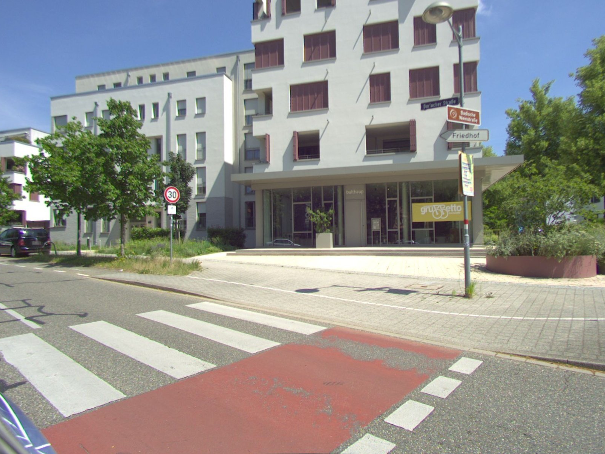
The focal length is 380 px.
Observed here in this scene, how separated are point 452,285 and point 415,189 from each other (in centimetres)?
1587

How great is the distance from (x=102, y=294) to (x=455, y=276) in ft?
31.1

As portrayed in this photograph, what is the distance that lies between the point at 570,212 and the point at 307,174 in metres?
12.0

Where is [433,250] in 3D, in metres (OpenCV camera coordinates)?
(5.98, 1.04, 17.08)

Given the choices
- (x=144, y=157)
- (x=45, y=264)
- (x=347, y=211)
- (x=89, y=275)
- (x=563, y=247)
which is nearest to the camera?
(x=563, y=247)

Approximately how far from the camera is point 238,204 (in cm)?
3201

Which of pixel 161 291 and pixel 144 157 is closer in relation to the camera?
pixel 161 291

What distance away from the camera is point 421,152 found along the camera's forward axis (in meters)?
20.4

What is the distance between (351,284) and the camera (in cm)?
993

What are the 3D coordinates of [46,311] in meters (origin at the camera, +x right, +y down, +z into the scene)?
(-4.76, 1.53, 7.14)

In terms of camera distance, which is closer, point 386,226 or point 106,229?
point 386,226

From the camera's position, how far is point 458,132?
7804 millimetres

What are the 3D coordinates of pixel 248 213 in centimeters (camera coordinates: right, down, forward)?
(-504, -119, 3561)

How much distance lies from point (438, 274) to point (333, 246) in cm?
1017

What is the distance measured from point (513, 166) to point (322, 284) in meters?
13.9

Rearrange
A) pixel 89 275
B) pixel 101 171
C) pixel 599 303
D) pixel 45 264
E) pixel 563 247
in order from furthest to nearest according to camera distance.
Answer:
pixel 45 264 > pixel 101 171 > pixel 89 275 > pixel 563 247 > pixel 599 303

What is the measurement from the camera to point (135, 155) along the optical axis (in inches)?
616

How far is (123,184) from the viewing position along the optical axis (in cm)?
1612

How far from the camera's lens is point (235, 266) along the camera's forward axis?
15.2 meters

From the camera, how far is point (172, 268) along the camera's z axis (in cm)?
1319

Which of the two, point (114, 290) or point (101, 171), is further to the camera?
point (101, 171)

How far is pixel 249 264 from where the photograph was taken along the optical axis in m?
16.3

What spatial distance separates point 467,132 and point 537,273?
5.36 meters
